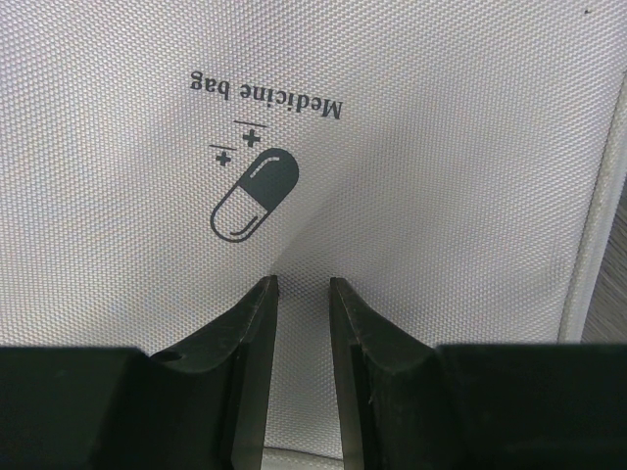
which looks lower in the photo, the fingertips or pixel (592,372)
pixel (592,372)
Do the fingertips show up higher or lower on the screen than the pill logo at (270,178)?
lower
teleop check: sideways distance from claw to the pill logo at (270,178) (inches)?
0.4 to the left
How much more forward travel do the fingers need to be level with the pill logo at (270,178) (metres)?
0.021
